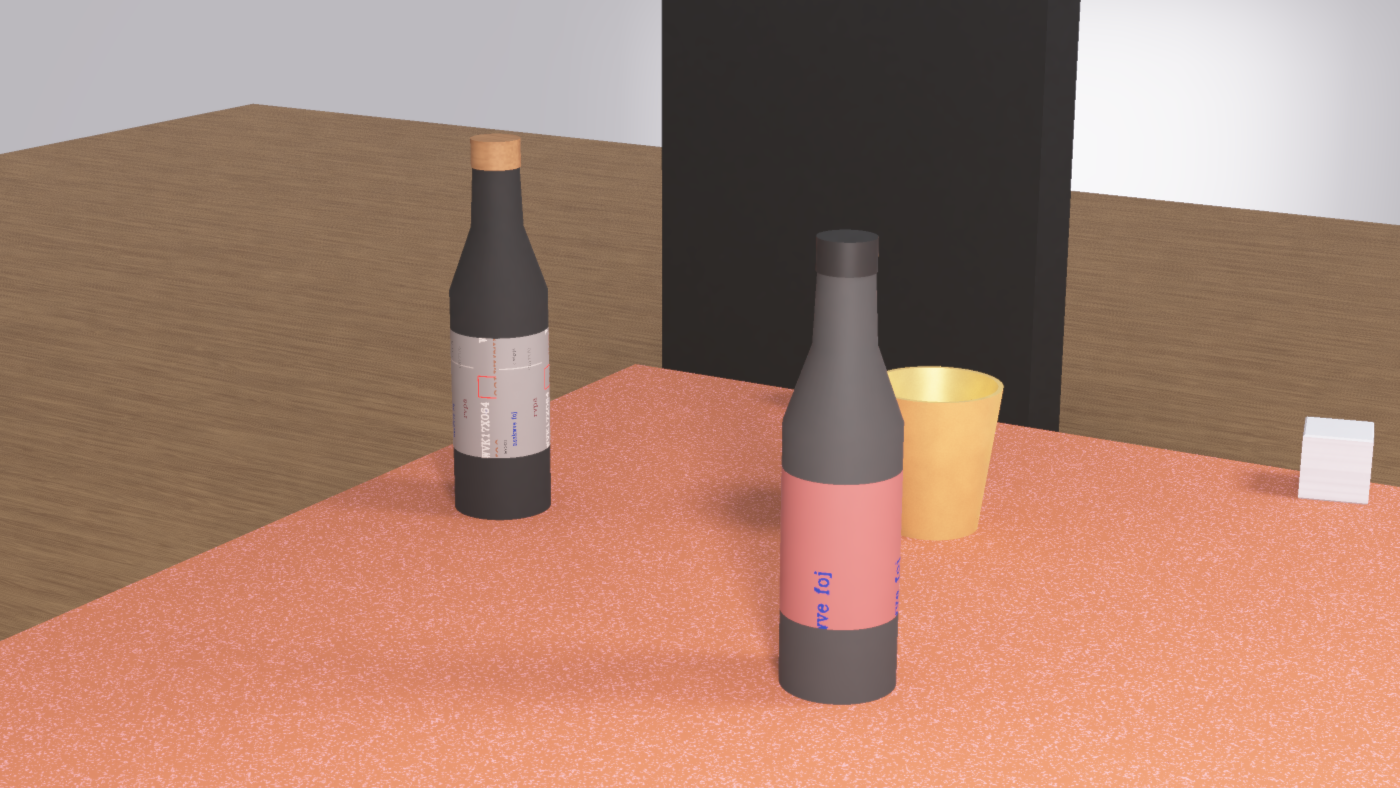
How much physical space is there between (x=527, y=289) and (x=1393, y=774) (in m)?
0.574

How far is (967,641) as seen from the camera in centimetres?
119.5

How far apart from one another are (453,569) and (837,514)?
0.976 feet

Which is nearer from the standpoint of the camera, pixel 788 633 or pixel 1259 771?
pixel 1259 771

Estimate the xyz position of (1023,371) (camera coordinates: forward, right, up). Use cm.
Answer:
(374.7, 53.9, 3.7)

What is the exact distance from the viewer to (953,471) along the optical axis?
1.329m

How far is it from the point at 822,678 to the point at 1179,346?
11.587 ft

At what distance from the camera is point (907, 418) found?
4.329 feet

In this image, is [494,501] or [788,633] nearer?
[788,633]

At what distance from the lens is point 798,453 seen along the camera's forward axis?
3.577 feet

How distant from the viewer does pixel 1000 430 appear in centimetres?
156.1

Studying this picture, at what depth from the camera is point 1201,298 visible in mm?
4909

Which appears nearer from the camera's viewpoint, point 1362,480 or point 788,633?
point 788,633

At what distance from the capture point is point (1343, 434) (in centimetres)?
141.1

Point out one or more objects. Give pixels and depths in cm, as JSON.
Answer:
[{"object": "block", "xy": [1336, 460], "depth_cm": 140.9}]

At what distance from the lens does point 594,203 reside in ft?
19.309

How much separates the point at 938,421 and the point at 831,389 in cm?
24.7

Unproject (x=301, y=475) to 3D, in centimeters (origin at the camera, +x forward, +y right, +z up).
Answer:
(370.8, -65.7, -13.4)
